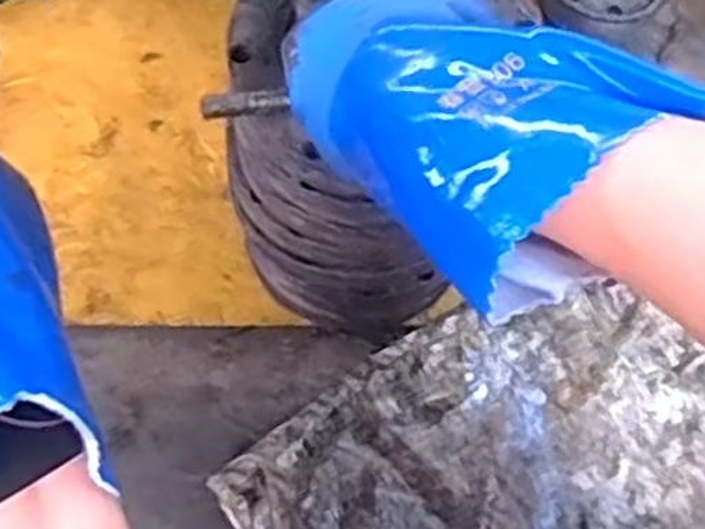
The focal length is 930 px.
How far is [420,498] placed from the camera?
77.6 cm

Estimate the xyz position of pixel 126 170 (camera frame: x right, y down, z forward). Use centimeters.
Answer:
(-21.4, -8.9, 86.7)

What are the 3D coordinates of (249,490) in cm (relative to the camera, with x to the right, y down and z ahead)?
(-8.1, 17.2, 74.5)

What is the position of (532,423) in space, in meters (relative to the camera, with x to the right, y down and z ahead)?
(0.143, 0.125, 0.783)

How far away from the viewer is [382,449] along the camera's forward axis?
0.786 meters

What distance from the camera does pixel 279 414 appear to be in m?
0.805

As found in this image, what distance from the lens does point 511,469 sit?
783 millimetres

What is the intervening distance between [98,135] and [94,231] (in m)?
0.104

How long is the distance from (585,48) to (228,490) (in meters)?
0.513

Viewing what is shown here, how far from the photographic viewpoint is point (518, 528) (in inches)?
30.43

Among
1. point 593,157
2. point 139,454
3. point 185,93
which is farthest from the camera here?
point 185,93

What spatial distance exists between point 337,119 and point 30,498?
0.619 ft

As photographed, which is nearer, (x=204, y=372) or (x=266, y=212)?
(x=266, y=212)

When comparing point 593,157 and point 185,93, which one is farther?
point 185,93

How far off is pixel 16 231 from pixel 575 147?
0.591ft

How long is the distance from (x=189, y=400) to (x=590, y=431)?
326mm

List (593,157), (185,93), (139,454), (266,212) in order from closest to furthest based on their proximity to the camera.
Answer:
1. (593,157)
2. (266,212)
3. (139,454)
4. (185,93)

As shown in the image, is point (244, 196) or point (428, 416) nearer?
point (244, 196)

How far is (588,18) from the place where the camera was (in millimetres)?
919

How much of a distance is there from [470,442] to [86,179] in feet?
1.368

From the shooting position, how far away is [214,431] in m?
0.794

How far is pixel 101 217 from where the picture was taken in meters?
0.844

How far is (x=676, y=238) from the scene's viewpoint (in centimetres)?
29.5
